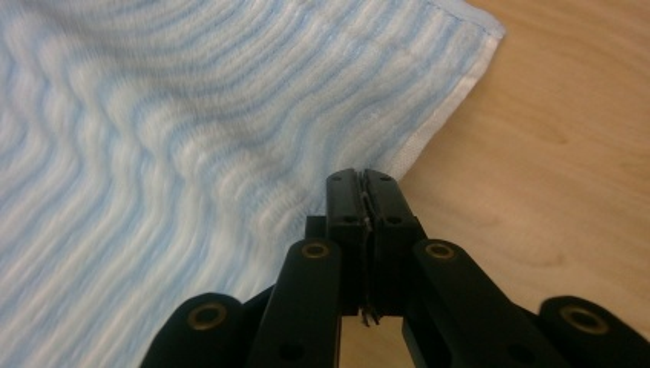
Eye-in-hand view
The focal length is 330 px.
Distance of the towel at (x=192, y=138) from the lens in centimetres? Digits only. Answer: 15
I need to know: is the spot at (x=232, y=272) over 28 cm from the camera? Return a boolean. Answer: false
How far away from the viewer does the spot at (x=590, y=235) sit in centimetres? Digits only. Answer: 16
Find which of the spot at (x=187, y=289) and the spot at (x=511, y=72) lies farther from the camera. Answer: spot at (x=511, y=72)
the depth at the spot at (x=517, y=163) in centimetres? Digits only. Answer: 17
